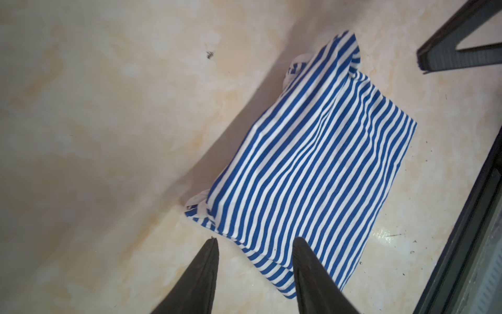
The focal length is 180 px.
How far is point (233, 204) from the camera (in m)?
0.151
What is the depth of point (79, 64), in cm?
15.8
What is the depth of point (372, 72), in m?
0.244
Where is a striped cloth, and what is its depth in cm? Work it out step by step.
Location: (306, 180)
Endpoints: (252, 262), (381, 95)
Apparent size = sqrt((381 - 252)^2 + (262 - 95)^2) = 211 px
Physical size: about 23.9 cm
Depth = focal length * physical size / apparent size = 180 * 23.9 / 211 = 20.4 cm
